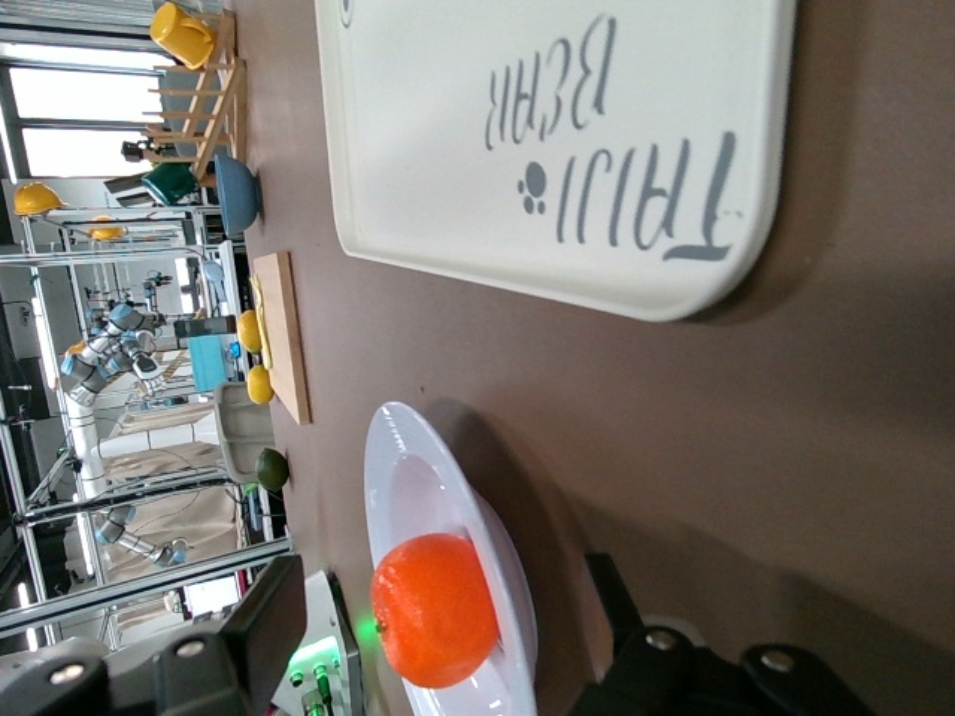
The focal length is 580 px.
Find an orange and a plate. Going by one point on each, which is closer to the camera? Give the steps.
Orange: pixel (433, 604), depth ≈ 26.6 cm
Plate: pixel (420, 492), depth ≈ 34.7 cm
Depths: 26.6 < 34.7
Closer to the camera: orange
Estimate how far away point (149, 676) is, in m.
0.107
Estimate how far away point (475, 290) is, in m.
0.281
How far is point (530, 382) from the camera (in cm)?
24.6
